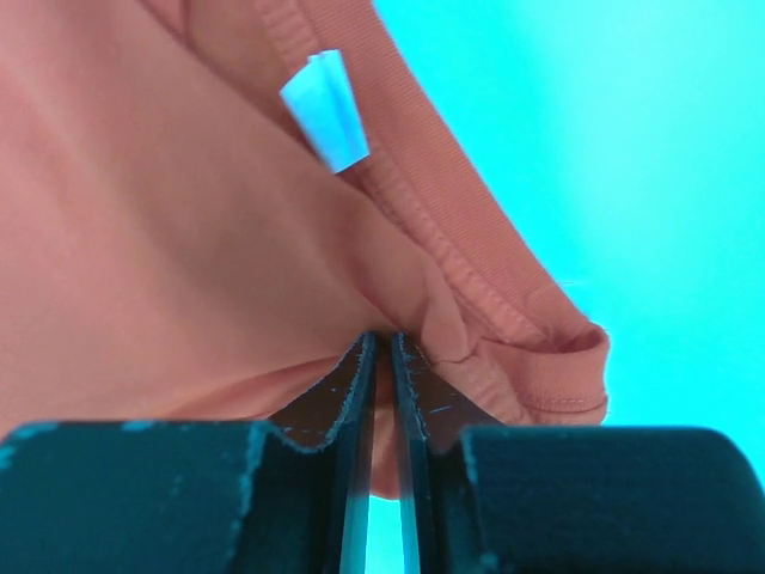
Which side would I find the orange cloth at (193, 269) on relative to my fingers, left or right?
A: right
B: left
B
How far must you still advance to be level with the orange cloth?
1.5 centimetres
